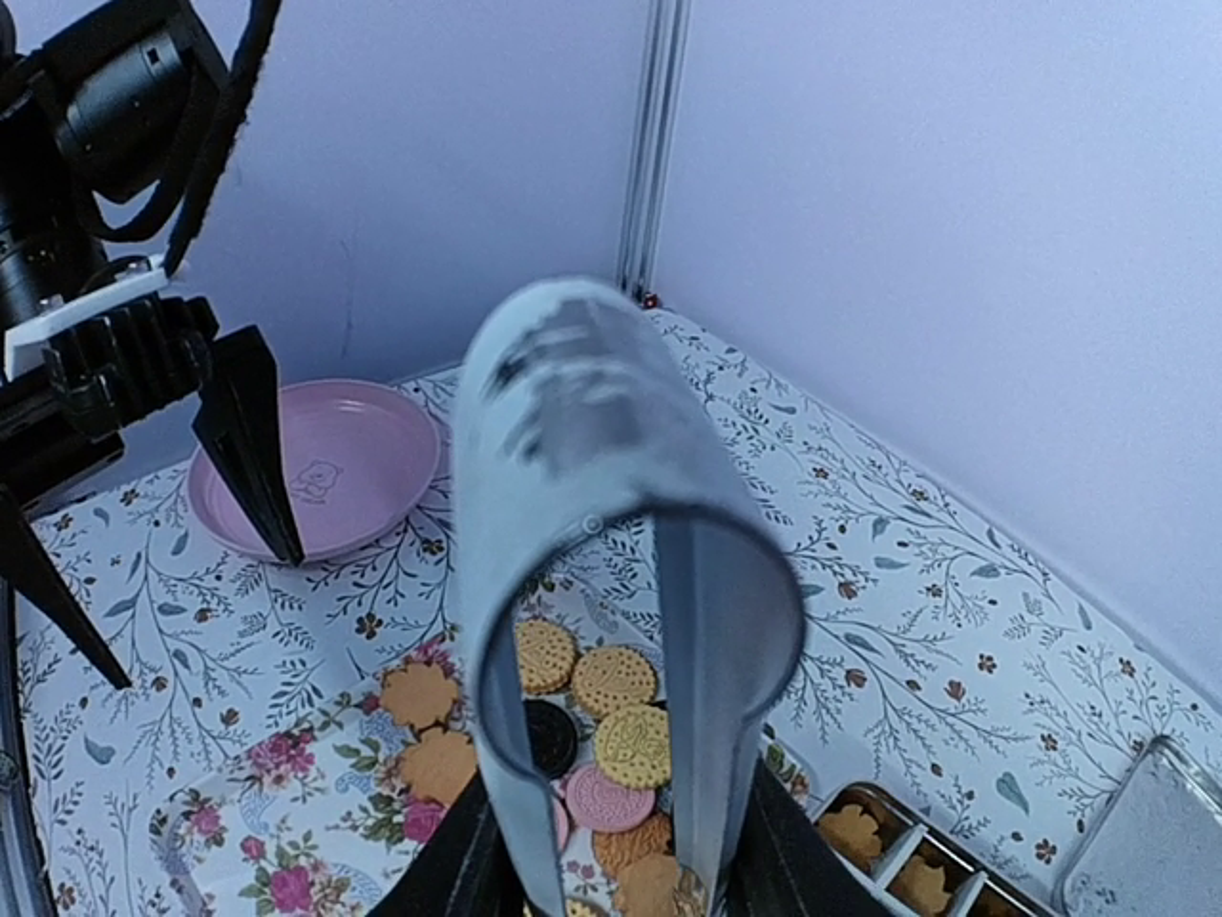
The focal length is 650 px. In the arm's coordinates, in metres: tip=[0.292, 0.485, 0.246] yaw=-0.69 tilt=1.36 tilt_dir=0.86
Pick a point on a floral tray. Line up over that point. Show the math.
Floral tray: pixel (308, 826)
Going straight down, the gripper lands: below the picture
Offset right in the picture ≈ -0.136 m
Offset up in the picture ≈ 0.056 m
Picture right, in the arm's axes = (cos(yaw), sin(yaw)) = (cos(-0.69), sin(-0.69)) = (0.771, -0.637)
Picture up, in the arm's axes = (-sin(yaw), cos(yaw)) = (0.637, 0.771)
Move = offset right × picture right + offset up × picture up = -0.136 × (0.771, -0.637) + 0.056 × (0.637, 0.771) = (-0.069, 0.130) m
Target = tip + move = (0.292, 0.485) + (-0.069, 0.130) = (0.223, 0.615) m
Distance to move = √((-0.069)² + 0.130²) = 0.147 m
Already lined up (within 0.02 m)? 0.147 ≥ 0.02, so no
